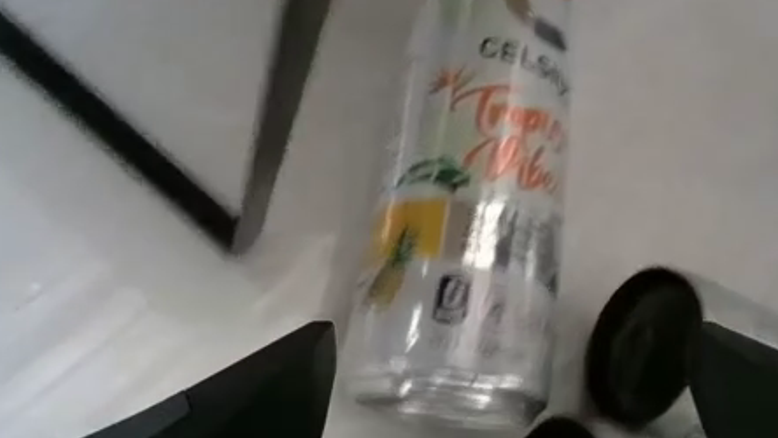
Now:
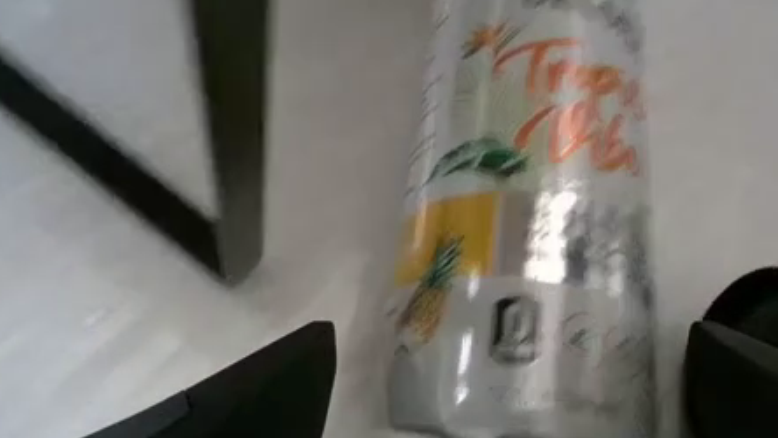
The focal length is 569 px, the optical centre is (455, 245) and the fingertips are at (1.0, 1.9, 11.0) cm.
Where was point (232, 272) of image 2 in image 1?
[238, 246]
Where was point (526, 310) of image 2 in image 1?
[461, 286]
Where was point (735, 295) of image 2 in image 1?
[629, 288]
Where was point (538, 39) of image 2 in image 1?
[487, 84]
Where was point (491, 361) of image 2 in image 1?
[433, 321]
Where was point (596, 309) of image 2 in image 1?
[513, 288]
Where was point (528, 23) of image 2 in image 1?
[480, 71]
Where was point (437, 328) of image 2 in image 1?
[395, 297]
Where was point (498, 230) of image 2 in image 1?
[445, 227]
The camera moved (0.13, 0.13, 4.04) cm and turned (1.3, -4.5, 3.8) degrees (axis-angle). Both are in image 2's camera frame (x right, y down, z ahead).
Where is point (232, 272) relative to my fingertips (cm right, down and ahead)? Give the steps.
Same point in image 1: (238, 246)
Lens distortion: small
Without the rotation = (238, 246) rotated by (-1.3, 4.5, -3.8) degrees = (289, 271)
Parallax in x = 289 − 232 = 57 px
Pixels from centre = 289 − 455 = -166 px
Depth = (focal length × move right − pixels from centre × move ahead) / parallax = (569 × 0.13 − (-166) × 4.04) / 57 = (73.97 − (-670.64)) / 57 = 744.61 / 57 = 13.1 cm
Right of the camera = (x − centre x) × depth / focal length = (232 − 455) × 13.1 / 569 = -5.1 cm
Down from the camera = (y − centre y) × depth / focal length = (272 − 245) × 13.1 / 569 = 0.6 cm
Offset = (right, down, depth) − fingertips = (-5.1, 0.6, 13.1) − (1.0, 1.9, 11.0) = (-6.1, -1.3, 2.1) cm
Between the fingers? no
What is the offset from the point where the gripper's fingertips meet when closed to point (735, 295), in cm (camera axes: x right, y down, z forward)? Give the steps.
Same point in image 1: (629, 288)
Lens distortion: small
Without the rotation = (629, 288) rotated by (-1.3, 4.5, -3.8) degrees = (683, 289)
Parallax in x = 683 − 735 = -52 px
Pixels from centre = 683 − 455 = 228 px
Depth = (focal length × move right − pixels from centre × move ahead) / parallax = (569 × 0.13 − 228 × 4.04) / (-52) = (73.97 − 921.12) / (-52) = -847.15 / (-52) = 16.3 cm
Right of the camera = (x − centre x) × depth / focal length = (735 − 455) × 16.3 / 569 = 8.0 cm
Down from the camera = (y − centre y) × depth / focal length = (295 − 245) × 16.3 / 569 = 1.4 cm
Offset = (right, down, depth) − fingertips = (8.0, 1.4, 16.3) − (1.0, 1.9, 11.0) = (7.0, -0.5, 5.3) cm
Between the fingers? no
